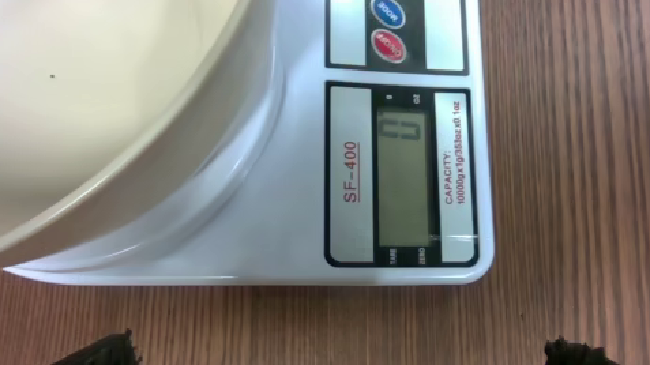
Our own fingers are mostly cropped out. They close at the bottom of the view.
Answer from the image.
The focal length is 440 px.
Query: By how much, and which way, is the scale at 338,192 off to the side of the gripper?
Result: Close to 0.004 meters left.
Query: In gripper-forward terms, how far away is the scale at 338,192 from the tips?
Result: 0.072 meters or so.
